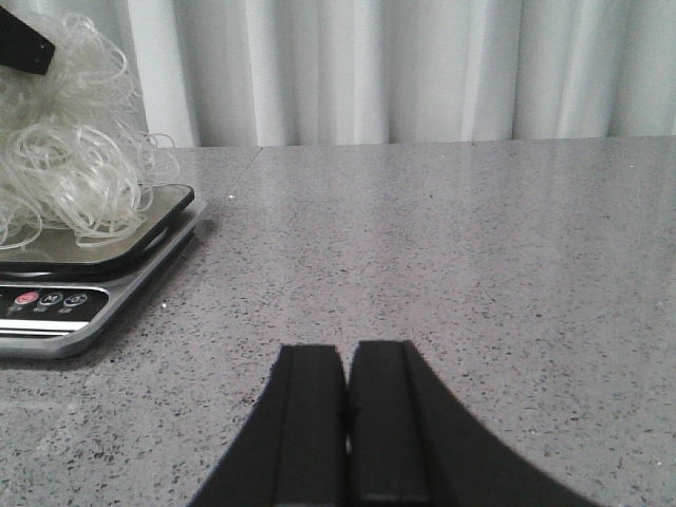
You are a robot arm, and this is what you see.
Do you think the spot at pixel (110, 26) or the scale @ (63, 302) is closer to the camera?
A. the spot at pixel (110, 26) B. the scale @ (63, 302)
B. the scale @ (63, 302)
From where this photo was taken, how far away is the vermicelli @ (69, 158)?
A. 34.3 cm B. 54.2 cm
A. 34.3 cm
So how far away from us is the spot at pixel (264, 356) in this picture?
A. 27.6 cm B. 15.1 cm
A. 27.6 cm
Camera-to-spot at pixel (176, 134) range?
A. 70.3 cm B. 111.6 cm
A. 70.3 cm
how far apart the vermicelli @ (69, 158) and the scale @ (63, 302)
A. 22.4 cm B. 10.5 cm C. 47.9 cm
B. 10.5 cm
